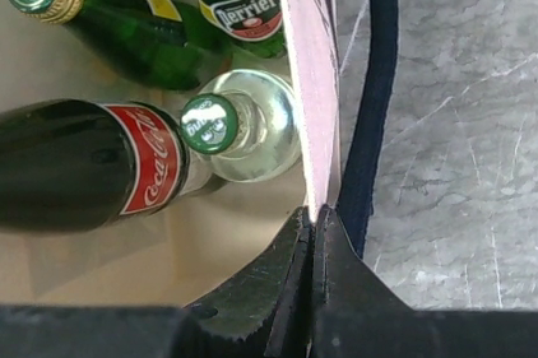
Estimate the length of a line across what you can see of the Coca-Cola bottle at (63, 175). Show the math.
Actual span: about 5.6 cm
Edges: (63, 100), (63, 231)
Span in the image = 231 - 100 = 131 px
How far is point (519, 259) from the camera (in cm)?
37.4
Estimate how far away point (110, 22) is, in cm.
24.6
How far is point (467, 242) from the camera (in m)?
0.378
